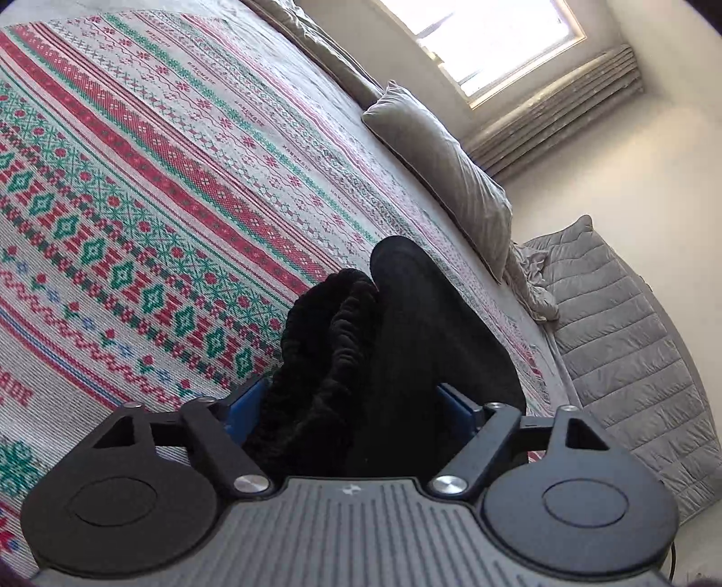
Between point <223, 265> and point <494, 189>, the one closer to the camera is point <223, 265>.
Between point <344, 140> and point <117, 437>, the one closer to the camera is point <117, 437>.
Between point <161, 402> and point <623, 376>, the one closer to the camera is point <161, 402>.
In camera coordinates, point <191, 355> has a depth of 13cm.
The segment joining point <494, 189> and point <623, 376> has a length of 96cm.
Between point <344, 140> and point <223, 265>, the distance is 40cm.
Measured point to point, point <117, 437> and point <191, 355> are 6cm apart.
